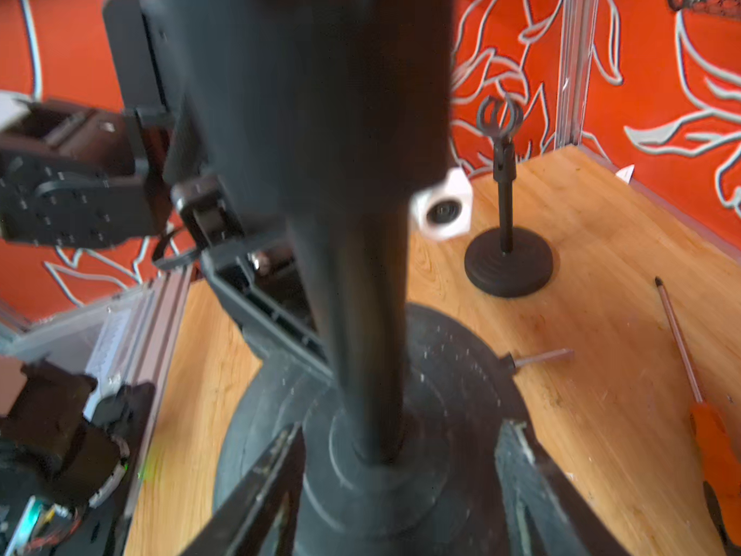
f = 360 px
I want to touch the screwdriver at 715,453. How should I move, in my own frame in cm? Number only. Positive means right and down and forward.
24.4, 18.2, 12.3

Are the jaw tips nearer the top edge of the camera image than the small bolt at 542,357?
no

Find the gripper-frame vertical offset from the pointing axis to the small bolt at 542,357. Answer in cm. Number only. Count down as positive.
19.5

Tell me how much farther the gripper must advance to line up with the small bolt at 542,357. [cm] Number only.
23.2

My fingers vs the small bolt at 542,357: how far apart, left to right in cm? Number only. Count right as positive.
14.6

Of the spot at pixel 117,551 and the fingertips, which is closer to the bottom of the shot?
the spot at pixel 117,551

